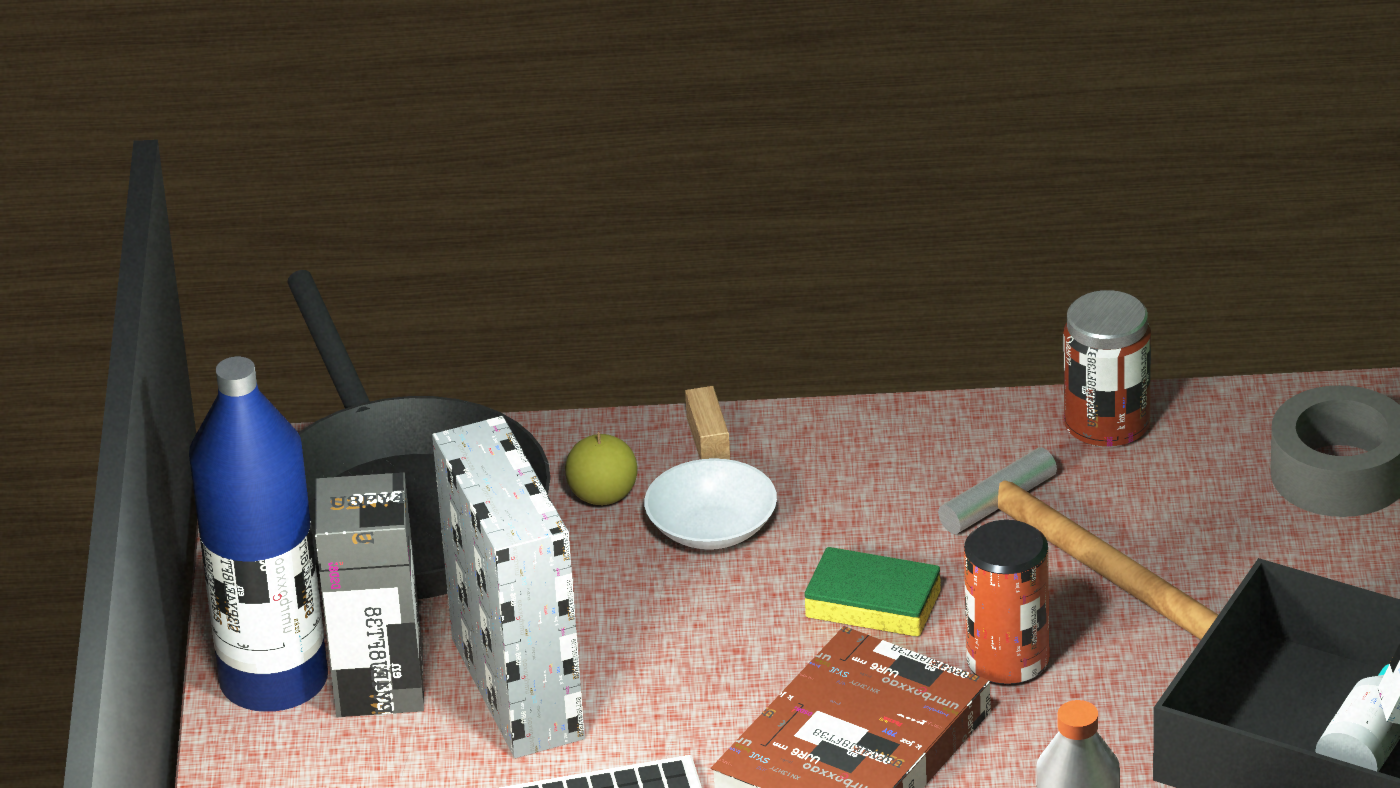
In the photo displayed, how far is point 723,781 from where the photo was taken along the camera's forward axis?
414.8 centimetres

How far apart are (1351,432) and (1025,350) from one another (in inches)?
56.22

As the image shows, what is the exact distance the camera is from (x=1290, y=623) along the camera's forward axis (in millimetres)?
4267

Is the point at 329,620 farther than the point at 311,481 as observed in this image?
No

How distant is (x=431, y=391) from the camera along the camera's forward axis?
587.4 centimetres

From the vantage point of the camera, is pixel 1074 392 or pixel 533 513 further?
pixel 1074 392

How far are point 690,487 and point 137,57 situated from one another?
7.012 ft

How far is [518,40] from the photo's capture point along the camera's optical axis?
6.42 m

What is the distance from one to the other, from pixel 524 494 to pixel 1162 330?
1883 mm

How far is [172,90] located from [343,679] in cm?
223.4

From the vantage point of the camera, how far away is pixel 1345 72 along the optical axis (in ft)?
20.61

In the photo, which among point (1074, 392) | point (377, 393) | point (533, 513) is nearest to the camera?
point (533, 513)

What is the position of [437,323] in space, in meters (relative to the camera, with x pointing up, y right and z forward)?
(0.079, -0.293, 5.973)

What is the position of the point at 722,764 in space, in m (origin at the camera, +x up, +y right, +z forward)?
(-0.287, 0.017, 4.147)

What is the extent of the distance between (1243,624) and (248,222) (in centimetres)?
215.7

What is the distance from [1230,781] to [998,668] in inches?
8.93

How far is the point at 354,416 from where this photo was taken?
4.51m

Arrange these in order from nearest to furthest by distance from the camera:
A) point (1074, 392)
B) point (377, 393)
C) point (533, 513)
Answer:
point (533, 513) < point (1074, 392) < point (377, 393)

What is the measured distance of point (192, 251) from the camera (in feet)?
20.03

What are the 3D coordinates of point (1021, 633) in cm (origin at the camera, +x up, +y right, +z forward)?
(-18.9, 25.3, 422.1)

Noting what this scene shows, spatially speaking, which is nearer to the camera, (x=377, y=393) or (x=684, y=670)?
(x=684, y=670)

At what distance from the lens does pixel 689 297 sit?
5.99 m

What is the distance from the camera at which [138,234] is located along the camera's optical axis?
4.30 metres
